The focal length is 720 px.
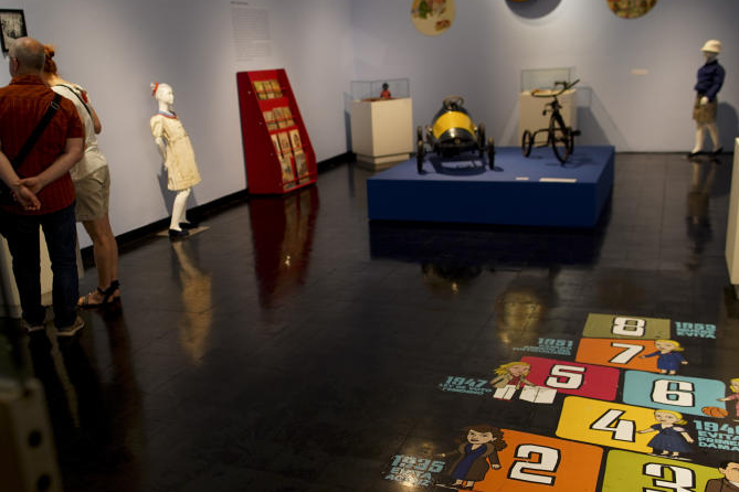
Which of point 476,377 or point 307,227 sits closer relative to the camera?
point 476,377

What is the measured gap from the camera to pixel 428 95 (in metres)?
12.6

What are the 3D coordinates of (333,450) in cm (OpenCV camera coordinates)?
(-16, 91, 318)

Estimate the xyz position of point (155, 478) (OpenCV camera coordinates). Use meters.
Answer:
(-0.92, 1.00, 3.01)

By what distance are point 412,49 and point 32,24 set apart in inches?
289

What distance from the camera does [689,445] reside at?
3.15 meters

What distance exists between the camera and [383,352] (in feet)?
13.9

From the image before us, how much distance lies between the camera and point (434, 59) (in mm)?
12357

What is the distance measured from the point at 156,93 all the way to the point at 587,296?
183 inches

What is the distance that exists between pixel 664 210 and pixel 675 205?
263mm

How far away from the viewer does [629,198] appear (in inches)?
324

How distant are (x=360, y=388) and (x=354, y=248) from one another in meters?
2.99

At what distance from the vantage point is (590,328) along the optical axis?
4524 millimetres

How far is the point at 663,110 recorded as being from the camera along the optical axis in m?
11.3

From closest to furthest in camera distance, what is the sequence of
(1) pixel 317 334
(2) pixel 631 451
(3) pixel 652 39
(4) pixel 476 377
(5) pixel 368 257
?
(2) pixel 631 451 → (4) pixel 476 377 → (1) pixel 317 334 → (5) pixel 368 257 → (3) pixel 652 39

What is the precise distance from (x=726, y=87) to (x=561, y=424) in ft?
30.3

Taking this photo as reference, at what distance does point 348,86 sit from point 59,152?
9.04 metres

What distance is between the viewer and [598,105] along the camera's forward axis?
11.6 metres

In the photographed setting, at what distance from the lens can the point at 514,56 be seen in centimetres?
1187

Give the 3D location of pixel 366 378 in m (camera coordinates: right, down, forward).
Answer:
(-0.02, 0.72, 3.89)

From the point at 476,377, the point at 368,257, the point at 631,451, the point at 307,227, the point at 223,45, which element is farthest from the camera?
the point at 223,45

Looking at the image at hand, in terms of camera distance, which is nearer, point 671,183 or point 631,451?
point 631,451

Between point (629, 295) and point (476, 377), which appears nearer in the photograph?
point (476, 377)
